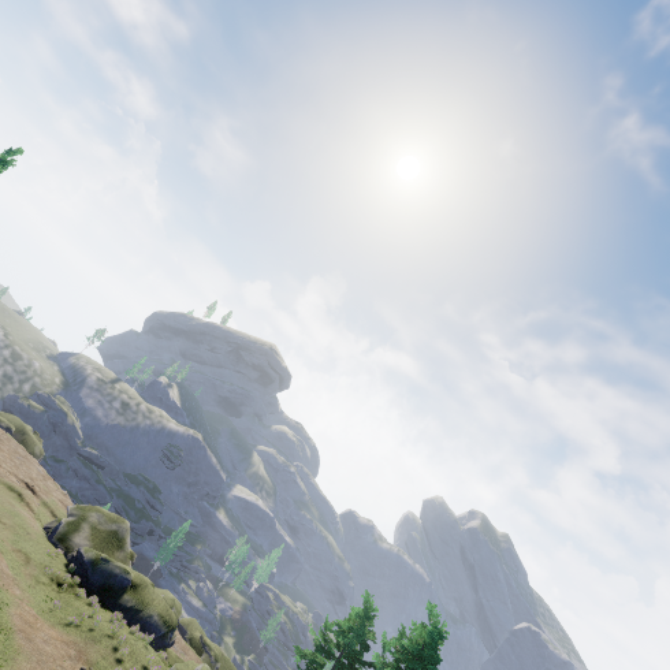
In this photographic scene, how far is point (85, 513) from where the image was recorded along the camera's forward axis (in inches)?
1780

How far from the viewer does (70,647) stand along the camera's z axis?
86.9 feet

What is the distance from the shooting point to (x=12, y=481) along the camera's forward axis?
167ft

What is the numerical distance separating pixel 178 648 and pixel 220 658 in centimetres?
782

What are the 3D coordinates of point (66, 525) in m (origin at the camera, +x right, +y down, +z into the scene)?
(-26.60, 18.42, 42.73)

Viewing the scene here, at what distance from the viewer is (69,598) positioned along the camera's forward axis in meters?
33.1

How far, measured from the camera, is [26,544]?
36254mm

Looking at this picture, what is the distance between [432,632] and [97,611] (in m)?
23.3

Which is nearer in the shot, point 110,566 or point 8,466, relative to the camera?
point 110,566

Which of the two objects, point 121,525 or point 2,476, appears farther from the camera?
point 2,476

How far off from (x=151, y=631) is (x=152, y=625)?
0.34m

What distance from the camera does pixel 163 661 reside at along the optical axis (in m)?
32.2

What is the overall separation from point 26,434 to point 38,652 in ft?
187

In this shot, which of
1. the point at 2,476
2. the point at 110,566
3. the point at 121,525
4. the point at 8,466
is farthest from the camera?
the point at 8,466

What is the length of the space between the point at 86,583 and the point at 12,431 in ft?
146

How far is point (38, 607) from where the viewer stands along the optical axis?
28.6m

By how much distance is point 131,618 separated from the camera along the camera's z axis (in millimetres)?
34023

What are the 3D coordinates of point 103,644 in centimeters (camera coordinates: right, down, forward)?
(-1479, 1930, 2814)

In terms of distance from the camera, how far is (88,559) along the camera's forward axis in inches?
1482

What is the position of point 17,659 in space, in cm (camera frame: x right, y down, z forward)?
(-1609, 1613, 2219)

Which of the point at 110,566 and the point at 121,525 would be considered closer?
the point at 110,566

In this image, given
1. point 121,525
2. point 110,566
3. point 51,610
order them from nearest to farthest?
point 51,610 → point 110,566 → point 121,525

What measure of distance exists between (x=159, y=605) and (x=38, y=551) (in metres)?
11.5
